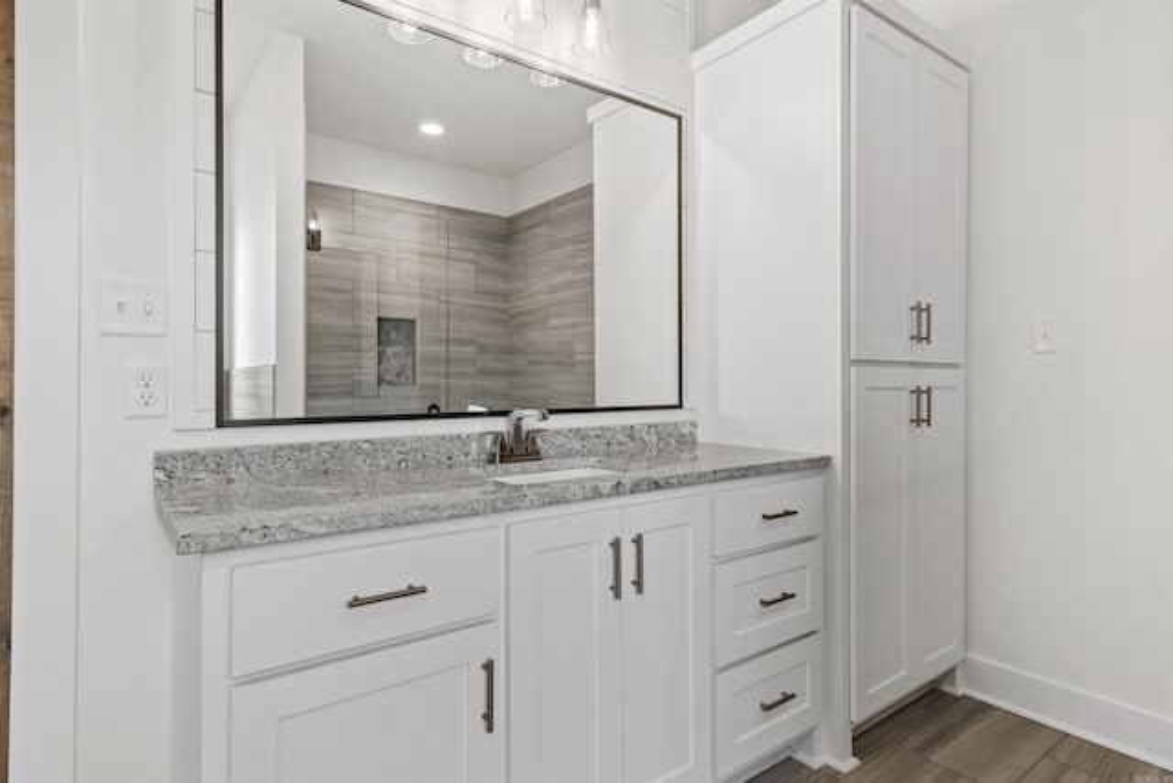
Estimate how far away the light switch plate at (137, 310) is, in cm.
139.2
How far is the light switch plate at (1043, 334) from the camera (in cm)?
216.4
